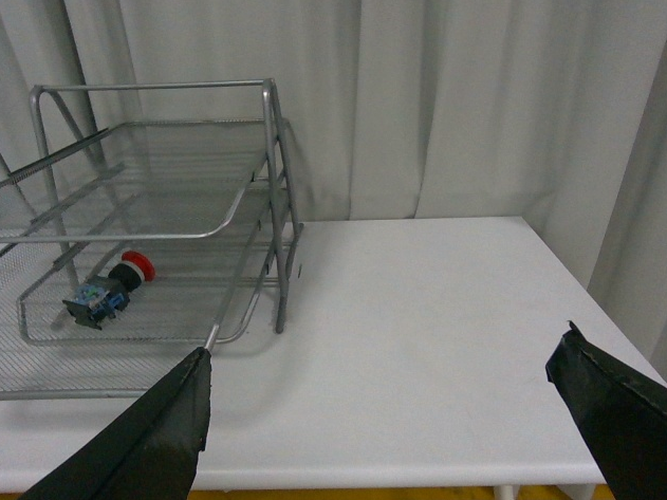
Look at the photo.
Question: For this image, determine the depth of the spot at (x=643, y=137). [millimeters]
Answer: 627

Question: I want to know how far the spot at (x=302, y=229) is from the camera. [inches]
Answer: 28.3

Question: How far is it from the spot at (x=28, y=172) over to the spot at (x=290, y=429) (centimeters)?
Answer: 40.3

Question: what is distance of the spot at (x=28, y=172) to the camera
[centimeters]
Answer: 46.8

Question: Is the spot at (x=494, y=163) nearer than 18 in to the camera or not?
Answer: No.

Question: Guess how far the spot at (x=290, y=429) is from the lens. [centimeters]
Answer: 38.5

